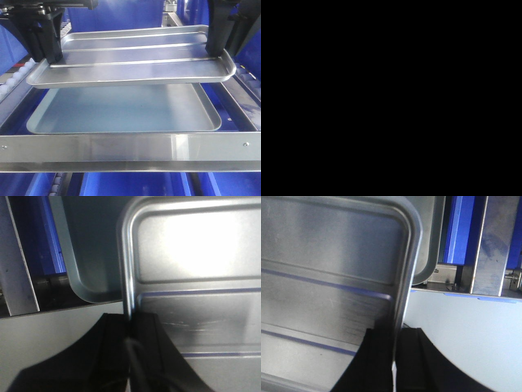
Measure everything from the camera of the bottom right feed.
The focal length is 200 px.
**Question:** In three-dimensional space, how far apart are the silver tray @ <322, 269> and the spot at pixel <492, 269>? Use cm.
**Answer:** 20.0 centimetres

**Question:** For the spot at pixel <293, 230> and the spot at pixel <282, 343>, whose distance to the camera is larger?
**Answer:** the spot at pixel <282, 343>

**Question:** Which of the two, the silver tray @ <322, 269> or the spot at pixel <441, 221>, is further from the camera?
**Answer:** the spot at pixel <441, 221>

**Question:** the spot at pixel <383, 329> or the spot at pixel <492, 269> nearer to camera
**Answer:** the spot at pixel <383, 329>

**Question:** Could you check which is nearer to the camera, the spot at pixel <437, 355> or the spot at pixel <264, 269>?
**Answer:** the spot at pixel <437, 355>

